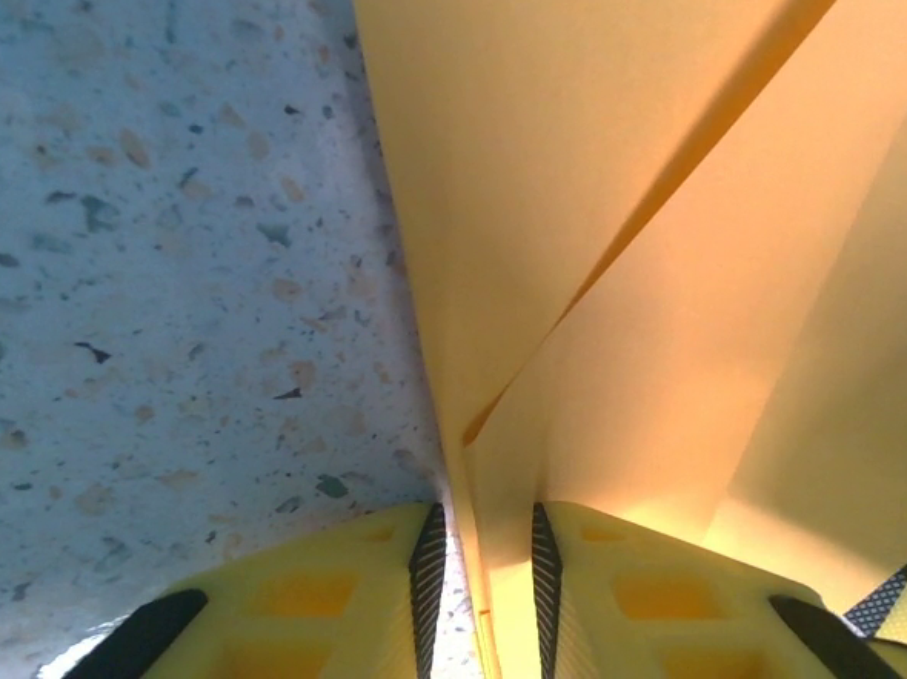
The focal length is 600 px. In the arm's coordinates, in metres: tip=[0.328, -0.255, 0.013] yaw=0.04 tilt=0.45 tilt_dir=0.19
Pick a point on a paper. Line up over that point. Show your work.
Paper: pixel (548, 79)
Spot straight below the gripper: (486, 529)
Gap right in the picture ≈ 0.007 m
Gap up in the picture ≈ 0.066 m
Picture right, in the arm's axes = (cos(yaw), sin(yaw)) = (cos(0.04), sin(0.04)) = (0.999, 0.040)
Picture up, in the arm's axes = (-sin(yaw), cos(yaw)) = (-0.040, 0.999)
Move = gap right * picture right + gap up * picture up = 0.007 * (0.999, 0.040) + 0.066 * (-0.040, 0.999) = (0.004, 0.066) m
New position = tip + move = (0.328, -0.255) + (0.004, 0.066) = (0.332, -0.189) m
Length of the move = sqrt(0.004^2 + 0.066^2) = 0.066 m
Already lined up (within 0.02 m)? 0.066 >= 0.02, so no
